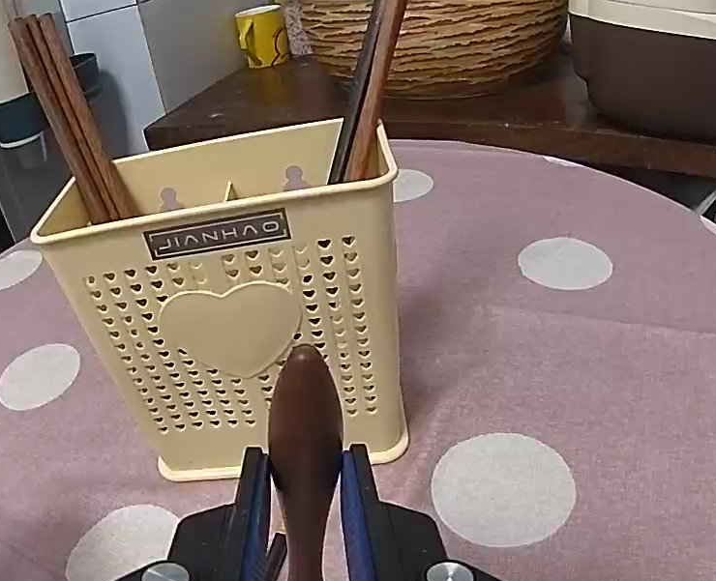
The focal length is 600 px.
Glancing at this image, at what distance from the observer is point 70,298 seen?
0.727 ft

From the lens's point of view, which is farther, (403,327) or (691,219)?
(691,219)

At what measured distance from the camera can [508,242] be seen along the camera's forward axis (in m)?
0.45

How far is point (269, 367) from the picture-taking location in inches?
9.91

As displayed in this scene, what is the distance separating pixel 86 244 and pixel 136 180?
66mm

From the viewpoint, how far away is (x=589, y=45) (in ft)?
1.87

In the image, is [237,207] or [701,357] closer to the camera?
[237,207]

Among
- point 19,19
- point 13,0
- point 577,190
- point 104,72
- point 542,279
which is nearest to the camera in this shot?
point 19,19

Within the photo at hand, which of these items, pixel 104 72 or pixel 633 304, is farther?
pixel 104 72

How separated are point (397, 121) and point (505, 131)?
0.13 meters

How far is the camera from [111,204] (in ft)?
0.84

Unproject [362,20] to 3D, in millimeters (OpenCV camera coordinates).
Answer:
(10, -325, 665)

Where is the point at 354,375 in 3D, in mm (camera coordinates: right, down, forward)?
(-1, 37, 259)

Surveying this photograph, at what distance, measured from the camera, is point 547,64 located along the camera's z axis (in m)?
0.76

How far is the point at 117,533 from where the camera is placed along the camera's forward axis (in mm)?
268

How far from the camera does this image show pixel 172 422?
0.27 meters

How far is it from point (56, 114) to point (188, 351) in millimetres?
125

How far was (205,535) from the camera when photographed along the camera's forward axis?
0.09m

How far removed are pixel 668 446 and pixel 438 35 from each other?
1.752ft

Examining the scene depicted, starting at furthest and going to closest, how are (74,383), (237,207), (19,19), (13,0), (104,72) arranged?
(104,72) > (13,0) > (74,383) > (19,19) > (237,207)

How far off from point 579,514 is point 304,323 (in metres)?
0.16

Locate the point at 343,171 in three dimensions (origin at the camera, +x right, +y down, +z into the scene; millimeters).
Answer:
(-6, -51, 254)

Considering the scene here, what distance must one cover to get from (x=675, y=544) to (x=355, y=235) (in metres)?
0.20
